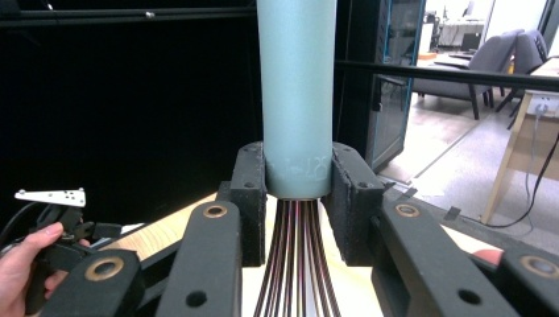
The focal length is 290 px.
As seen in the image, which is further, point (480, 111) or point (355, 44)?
point (480, 111)

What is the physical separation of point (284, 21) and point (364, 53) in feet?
4.705

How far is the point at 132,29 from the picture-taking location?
1.005 metres

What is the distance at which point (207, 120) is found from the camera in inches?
52.06

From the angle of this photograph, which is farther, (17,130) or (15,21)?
(17,130)

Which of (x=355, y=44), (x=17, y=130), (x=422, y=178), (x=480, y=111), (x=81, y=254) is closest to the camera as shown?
(x=81, y=254)

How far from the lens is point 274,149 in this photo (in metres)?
0.091

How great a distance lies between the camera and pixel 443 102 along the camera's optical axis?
3.374 meters

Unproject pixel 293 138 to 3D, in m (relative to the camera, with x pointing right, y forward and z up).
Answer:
(0.004, 0.088, 0.006)

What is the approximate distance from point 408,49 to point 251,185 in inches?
77.55

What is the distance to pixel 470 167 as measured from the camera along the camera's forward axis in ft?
6.477

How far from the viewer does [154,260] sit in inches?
2.61

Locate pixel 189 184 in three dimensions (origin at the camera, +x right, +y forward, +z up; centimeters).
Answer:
(-42.7, 136.8, -12.4)

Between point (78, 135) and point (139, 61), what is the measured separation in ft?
1.117

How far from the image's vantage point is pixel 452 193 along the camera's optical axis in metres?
1.705

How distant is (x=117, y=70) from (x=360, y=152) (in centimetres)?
123.3

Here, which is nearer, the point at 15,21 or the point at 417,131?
the point at 15,21

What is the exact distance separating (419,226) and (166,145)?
1280 millimetres

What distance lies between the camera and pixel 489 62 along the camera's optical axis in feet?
8.921

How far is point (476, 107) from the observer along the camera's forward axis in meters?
2.783

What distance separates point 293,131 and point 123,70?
1.143m

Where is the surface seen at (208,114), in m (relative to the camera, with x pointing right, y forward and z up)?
(-0.320, 1.316, 0.202)

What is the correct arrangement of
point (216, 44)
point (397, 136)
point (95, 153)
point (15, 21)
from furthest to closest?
point (397, 136), point (216, 44), point (95, 153), point (15, 21)
